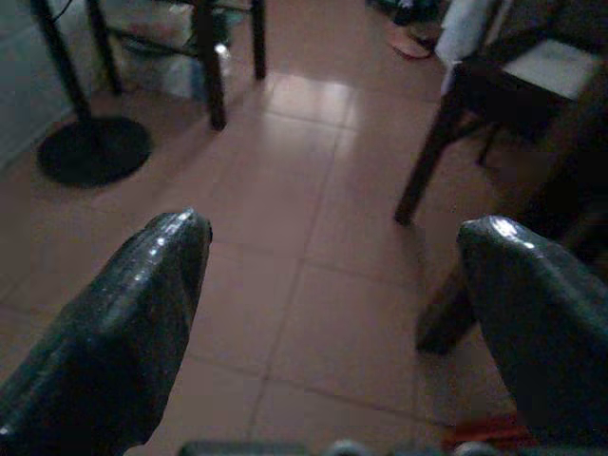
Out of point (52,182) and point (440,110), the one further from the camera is point (52,182).
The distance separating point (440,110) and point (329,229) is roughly 38.7 centimeters.
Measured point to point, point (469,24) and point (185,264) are 144.7 centimeters apart.
